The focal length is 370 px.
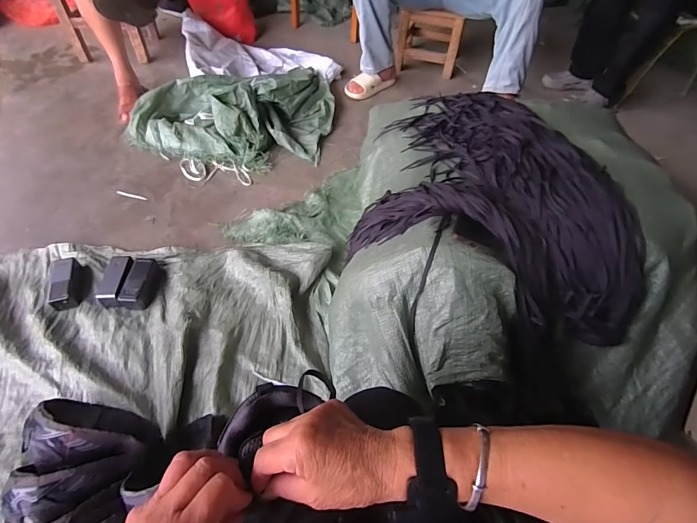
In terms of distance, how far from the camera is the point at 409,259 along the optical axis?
665 millimetres

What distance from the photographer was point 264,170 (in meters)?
1.31

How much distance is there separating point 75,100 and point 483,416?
1974 mm

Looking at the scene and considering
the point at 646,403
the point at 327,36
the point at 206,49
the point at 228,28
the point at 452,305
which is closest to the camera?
the point at 452,305

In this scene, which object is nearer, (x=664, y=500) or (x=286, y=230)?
(x=664, y=500)

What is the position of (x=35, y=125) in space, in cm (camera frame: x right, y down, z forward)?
(-126.0, -54.7, 148.1)

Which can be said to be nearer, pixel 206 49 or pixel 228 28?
pixel 206 49

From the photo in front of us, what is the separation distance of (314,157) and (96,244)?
29.70 inches

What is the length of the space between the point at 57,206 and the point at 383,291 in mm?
1137

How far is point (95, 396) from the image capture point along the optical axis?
801 mm

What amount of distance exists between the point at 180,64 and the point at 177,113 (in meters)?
0.48

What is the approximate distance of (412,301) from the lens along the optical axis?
2.200 feet

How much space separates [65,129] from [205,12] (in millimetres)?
861

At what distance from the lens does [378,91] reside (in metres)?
1.74

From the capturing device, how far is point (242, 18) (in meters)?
1.87

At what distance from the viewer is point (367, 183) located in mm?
988

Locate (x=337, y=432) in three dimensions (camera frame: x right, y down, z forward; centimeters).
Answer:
(-0.9, 13.8, 29.7)

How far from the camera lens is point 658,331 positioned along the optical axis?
2.614 ft

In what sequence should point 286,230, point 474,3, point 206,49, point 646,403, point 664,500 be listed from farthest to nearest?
point 206,49, point 474,3, point 286,230, point 646,403, point 664,500

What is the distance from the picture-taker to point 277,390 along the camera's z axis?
0.39 m

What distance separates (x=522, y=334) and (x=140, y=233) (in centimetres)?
107.1

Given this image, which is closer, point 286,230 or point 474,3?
point 286,230

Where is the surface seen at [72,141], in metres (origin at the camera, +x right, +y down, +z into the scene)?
(-1.054, -0.458, 1.405)
